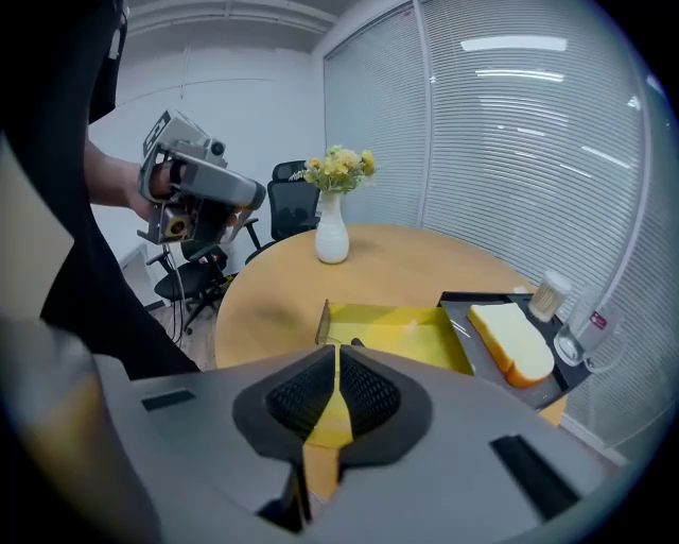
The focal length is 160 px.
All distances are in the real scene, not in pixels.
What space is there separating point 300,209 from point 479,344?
1424 millimetres

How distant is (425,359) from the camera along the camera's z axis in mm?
211

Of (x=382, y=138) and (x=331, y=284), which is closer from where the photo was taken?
(x=331, y=284)

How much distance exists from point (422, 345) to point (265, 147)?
6.196 ft

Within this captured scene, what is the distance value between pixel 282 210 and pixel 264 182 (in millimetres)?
435

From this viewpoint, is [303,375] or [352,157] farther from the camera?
[352,157]

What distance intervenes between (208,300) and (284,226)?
0.971 m

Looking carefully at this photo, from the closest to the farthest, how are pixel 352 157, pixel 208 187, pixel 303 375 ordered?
pixel 303 375
pixel 208 187
pixel 352 157

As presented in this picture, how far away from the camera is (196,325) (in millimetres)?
1083

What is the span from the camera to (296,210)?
134.0cm

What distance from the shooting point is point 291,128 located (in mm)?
1261

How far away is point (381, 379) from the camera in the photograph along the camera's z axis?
63mm

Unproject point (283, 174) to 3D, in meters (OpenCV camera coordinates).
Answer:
(-0.502, -0.828, 1.252)

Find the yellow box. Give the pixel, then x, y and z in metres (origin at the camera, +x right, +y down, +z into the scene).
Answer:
[408,333], at (0.120, 0.113, 0.258)

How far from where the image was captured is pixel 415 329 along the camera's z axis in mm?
263

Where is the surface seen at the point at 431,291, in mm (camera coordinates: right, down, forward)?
(222, 56, 360)

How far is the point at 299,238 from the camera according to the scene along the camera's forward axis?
67.9 cm

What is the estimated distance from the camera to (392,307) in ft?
0.851
